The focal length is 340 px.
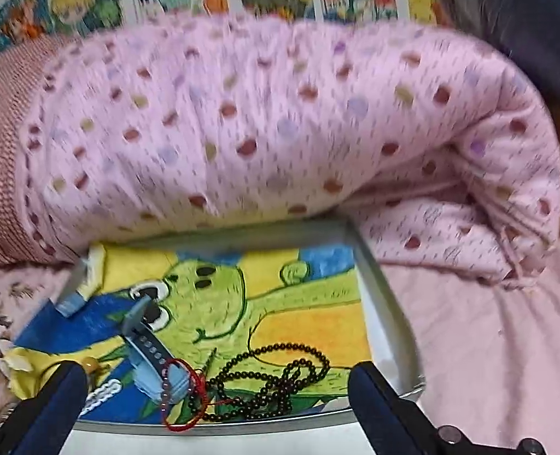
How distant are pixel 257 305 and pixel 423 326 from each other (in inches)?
6.79

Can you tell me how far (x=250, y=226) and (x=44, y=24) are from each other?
3.419ft

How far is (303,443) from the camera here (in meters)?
0.211

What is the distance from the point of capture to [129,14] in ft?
2.660

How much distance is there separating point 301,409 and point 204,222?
21.9 cm

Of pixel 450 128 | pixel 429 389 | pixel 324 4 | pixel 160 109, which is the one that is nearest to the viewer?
pixel 429 389

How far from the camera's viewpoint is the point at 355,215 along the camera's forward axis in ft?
1.351

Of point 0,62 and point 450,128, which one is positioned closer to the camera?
point 450,128

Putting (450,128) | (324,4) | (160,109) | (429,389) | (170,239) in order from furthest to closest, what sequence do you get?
(324,4) > (170,239) > (160,109) > (450,128) > (429,389)

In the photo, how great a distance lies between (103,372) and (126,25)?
3.280 ft

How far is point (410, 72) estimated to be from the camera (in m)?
0.278

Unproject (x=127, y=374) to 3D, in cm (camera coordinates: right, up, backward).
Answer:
(-13.7, -13.4, -26.4)

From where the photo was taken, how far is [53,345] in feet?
0.892

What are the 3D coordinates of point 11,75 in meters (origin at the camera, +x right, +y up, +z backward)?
(-0.421, 0.278, -0.384)

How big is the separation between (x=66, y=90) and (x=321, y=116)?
33.9cm

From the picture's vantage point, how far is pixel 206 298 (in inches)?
13.89

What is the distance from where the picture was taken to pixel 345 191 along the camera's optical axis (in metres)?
0.339

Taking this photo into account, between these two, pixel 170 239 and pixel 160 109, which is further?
pixel 170 239

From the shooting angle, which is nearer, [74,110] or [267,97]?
[267,97]

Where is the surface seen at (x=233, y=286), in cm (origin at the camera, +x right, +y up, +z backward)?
(-5.1, -6.5, -36.6)

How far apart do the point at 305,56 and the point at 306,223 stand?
0.198m

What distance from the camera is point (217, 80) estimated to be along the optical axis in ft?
1.106

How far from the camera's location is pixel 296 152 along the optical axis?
11.94 inches
